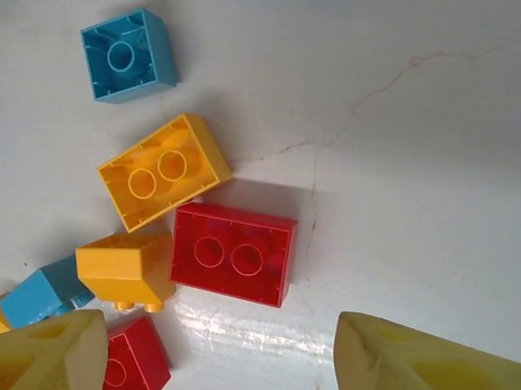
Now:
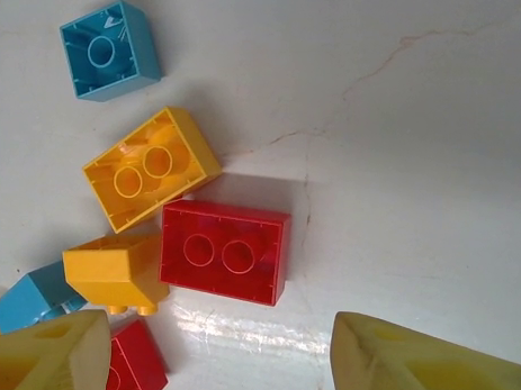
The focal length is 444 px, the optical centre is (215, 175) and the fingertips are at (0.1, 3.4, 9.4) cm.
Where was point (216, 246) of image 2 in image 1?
[226, 249]
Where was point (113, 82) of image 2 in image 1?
[131, 87]
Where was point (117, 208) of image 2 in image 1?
[130, 208]
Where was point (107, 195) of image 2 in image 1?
[121, 195]
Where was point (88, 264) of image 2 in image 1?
[100, 261]
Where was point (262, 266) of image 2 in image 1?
[269, 269]
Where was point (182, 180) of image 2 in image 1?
[195, 184]
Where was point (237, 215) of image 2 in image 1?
[248, 219]
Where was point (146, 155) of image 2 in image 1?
[161, 159]
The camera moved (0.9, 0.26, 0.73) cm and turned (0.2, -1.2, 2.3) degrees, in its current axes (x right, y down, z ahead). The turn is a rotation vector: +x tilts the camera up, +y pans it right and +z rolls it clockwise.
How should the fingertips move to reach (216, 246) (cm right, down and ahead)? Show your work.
Match in image 1: (226, 249)
Lens distortion: small
Corrected for the turn = (226, 249) rotated by (-0.2, 1.2, -2.3) degrees = (238, 250)
Disparity in x = 238 − 216 = 22 px
Pixels from centre = 238 − 215 = 23 px
Depth = (focal length × move right − pixels from centre × move ahead) / disparity = (444 × 0.9 − 23 × 0.73) / 22 = (399.6 − 16.79) / 22 = 382.81 / 22 = 17.4 cm
Right of the camera = (x − centre x) × depth / focal length = (216 − 215) × 17.4 / 444 = 0.0 cm
Down from the camera = (y − centre y) × depth / focal length = (246 − 175) × 17.4 / 444 = 2.8 cm
Offset = (right, down, depth) − fingertips = (0.0, 2.8, 17.4) − (0.1, 3.4, 9.4) = (-0.1, -0.6, 8.0) cm
Between the fingers? no
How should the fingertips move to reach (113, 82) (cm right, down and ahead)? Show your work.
Match in image 1: (131, 87)
Lens distortion: small
Corrected for the turn = (131, 87) rotated by (-0.2, 1.2, -2.3) degrees = (137, 92)
Disparity in x = 137 − 113 = 24 px
Pixels from centre = 137 − 215 = -78 px
Depth = (focal length × move right − pixels from centre × move ahead) / disparity = (444 × 0.9 − (-78) × 0.73) / 24 = (399.6 − (-56.94)) / 24 = 456.54 / 24 = 19.0 cm
Right of the camera = (x − centre x) × depth / focal length = (113 − 215) × 19.0 / 444 = -4.4 cm
Down from the camera = (y − centre y) × depth / focal length = (82 − 175) × 19.0 / 444 = -4.0 cm
Offset = (right, down, depth) − fingertips = (-4.4, -4.0, 19.0) − (0.1, 3.4, 9.4) = (-4.5, -7.4, 9.6) cm
Between the fingers? no
